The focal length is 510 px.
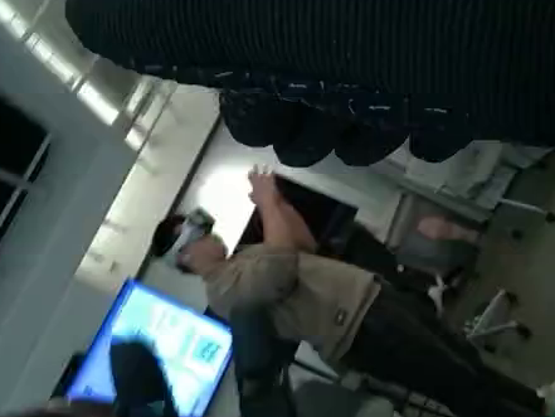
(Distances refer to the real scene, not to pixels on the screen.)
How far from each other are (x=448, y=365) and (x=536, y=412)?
1.173 ft

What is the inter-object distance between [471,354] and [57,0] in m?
2.837

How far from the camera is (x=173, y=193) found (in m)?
4.600

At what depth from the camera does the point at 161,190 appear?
461.0cm

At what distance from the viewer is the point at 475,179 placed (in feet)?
9.972

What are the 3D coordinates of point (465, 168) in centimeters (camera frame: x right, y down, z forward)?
(119.1, -25.5, 315.6)

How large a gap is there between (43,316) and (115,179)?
3.307ft

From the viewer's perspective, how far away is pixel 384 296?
1641 mm

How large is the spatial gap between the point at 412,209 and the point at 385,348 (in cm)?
272.7

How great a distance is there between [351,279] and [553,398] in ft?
2.875

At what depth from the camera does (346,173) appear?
4.455 meters

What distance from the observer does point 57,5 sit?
116.85 inches

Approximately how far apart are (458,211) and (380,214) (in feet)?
2.235

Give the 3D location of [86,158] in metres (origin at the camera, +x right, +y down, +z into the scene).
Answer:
(-1.289, -0.339, 3.484)

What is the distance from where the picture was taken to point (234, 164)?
4.622m

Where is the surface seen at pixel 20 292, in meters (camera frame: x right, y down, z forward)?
(-1.639, 0.541, 3.306)

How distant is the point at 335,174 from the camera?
446.6 cm

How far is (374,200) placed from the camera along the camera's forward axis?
437.2cm
